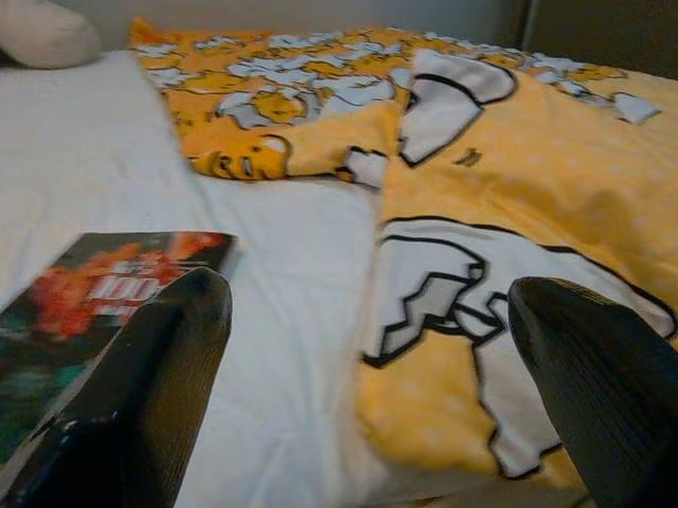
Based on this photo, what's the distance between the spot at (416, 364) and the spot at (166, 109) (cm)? 61.8 cm
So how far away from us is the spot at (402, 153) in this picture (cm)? 42.7 cm
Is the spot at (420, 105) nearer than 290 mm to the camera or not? No
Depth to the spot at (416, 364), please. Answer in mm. 268 mm
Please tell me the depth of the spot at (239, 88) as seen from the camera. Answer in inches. 29.7 in
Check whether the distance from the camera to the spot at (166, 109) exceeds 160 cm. No
